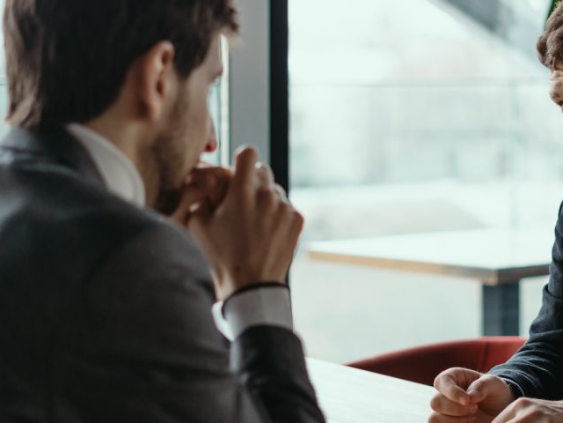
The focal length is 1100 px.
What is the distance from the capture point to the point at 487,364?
2389mm

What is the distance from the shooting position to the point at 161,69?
1.06m

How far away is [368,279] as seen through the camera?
4.30m

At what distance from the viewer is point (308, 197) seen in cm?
361

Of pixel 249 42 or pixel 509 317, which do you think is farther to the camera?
pixel 509 317

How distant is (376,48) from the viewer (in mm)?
3653

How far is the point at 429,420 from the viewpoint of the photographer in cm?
157

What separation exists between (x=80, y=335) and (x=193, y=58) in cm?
34

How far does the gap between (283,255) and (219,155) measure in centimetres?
167

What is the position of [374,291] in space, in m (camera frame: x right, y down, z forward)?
(0.37, 0.32, 4.32)

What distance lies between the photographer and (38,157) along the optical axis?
1.02m

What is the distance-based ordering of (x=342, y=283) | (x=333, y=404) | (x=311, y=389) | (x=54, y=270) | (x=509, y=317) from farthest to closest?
(x=342, y=283)
(x=509, y=317)
(x=333, y=404)
(x=311, y=389)
(x=54, y=270)

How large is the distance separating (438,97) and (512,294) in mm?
785

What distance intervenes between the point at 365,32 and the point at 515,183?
0.80 meters

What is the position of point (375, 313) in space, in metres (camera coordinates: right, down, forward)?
(0.37, 0.41, 4.35)

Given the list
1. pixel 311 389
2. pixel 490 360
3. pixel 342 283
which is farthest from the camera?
pixel 342 283

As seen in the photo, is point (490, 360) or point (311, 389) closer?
point (311, 389)

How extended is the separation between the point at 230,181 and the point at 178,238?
313 millimetres

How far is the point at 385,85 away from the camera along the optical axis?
3695mm

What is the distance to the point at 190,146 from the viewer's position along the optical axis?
1.15 meters

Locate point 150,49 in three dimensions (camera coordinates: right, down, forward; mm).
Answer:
(-123, -152, 1046)

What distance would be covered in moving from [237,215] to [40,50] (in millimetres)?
278

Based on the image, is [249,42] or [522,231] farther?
[522,231]
